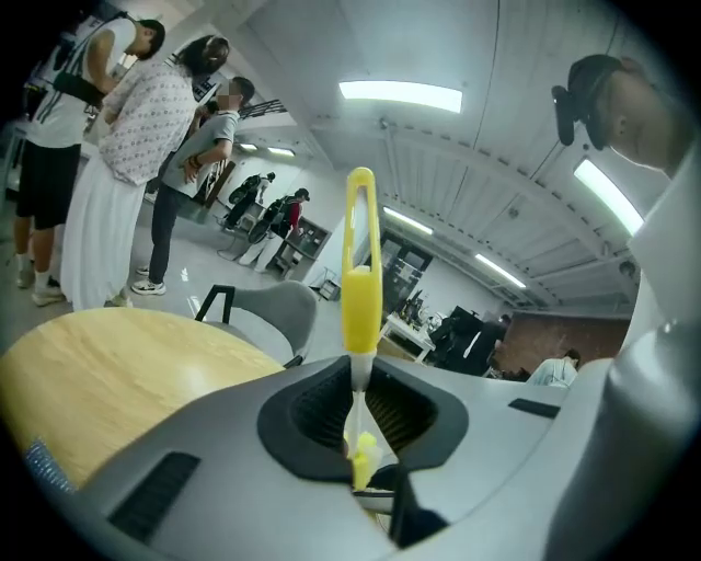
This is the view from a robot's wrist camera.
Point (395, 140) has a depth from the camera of 1.8 m.
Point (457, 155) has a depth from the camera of 1.5 m.
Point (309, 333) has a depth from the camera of 0.7 m.
